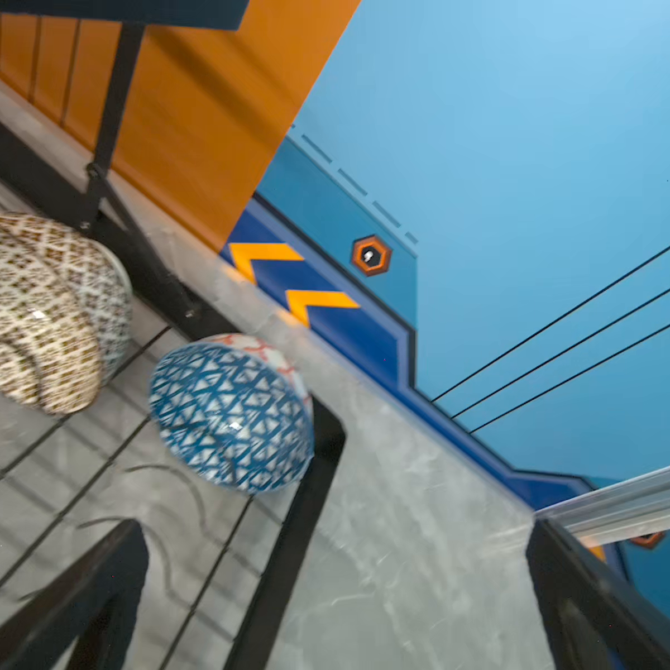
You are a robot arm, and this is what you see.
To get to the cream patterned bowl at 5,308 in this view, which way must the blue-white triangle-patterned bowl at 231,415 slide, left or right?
Left.
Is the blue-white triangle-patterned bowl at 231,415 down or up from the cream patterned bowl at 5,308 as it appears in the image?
Down.
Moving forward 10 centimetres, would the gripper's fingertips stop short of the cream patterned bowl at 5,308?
Yes.
